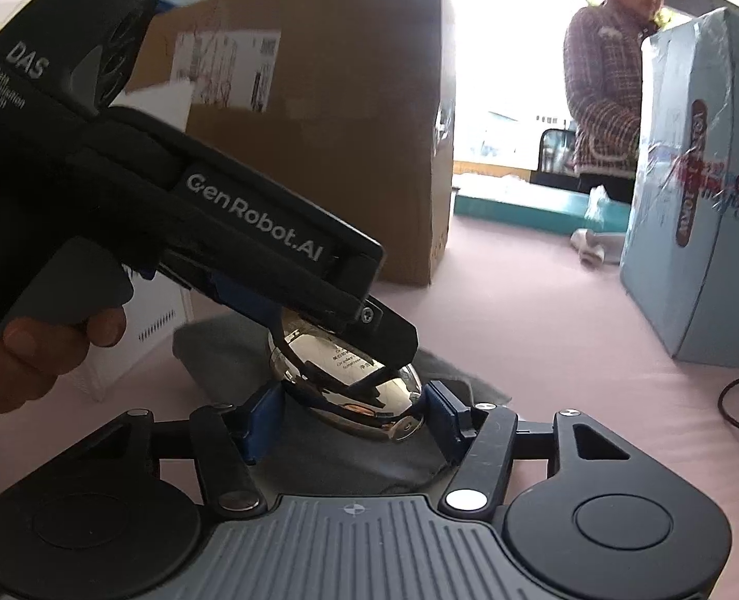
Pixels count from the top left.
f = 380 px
Q: Between the surface at [277, 137] and the surface at [502, 468], what's the distance?
(a) 16cm
(b) 32cm
A: b
Q: Between the surface at [275, 586] and the surface at [36, 424], what's the distance?
(a) 14cm
(b) 23cm
(c) 38cm
(d) 63cm
A: b
Q: Between the surface at [373, 323] and the surface at [268, 109], what's the distance?
(a) 27cm
(b) 17cm
A: a
Q: Please report the distance between the lens and the surface at [373, 323].
(a) 56cm
(b) 12cm
(c) 122cm
(d) 26cm
A: b
Q: So which is further, the surface at [268, 109] or the surface at [36, 424]?
(a) the surface at [268, 109]
(b) the surface at [36, 424]
A: a
Q: Estimate how far from the lens the surface at [610, 61] is.
(a) 268cm
(b) 68cm
(c) 532cm
(d) 135cm
A: b
Q: What margin of depth does the surface at [277, 137] have over the surface at [275, 586]?
(a) 87cm
(b) 41cm
(c) 59cm
(d) 28cm
A: d
